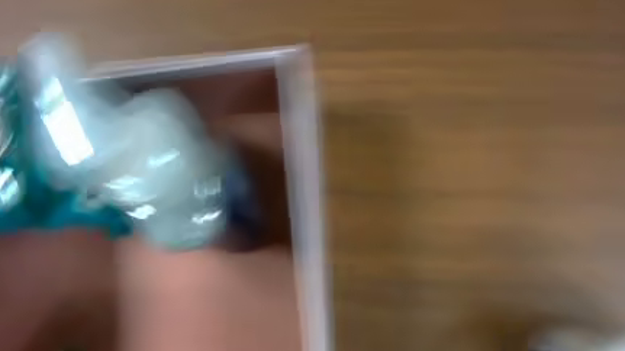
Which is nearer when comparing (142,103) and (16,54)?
(142,103)

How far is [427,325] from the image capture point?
0.295 metres

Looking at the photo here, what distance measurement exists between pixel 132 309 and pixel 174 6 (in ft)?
0.715

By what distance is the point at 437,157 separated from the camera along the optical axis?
31.1 centimetres

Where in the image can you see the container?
(306, 229)

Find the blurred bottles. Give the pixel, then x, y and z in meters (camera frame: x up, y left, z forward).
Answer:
(131, 164), at (0.004, 0.073, 0.189)

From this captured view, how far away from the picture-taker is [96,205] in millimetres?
224

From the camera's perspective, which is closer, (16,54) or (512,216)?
(512,216)

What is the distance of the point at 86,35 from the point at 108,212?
0.596ft

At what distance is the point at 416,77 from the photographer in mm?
321

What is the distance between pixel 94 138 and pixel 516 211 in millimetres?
248

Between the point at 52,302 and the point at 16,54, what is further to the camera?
the point at 16,54

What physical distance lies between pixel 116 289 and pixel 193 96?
0.473 ft

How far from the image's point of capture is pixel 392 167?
313 mm

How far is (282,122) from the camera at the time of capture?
324 mm

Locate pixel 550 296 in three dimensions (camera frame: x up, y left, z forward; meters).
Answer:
(-0.076, -0.149, 0.289)

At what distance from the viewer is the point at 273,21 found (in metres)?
0.339

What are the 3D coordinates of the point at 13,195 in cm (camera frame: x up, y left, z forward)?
(-0.8, 12.3, 19.4)

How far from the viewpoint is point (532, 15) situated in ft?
1.047
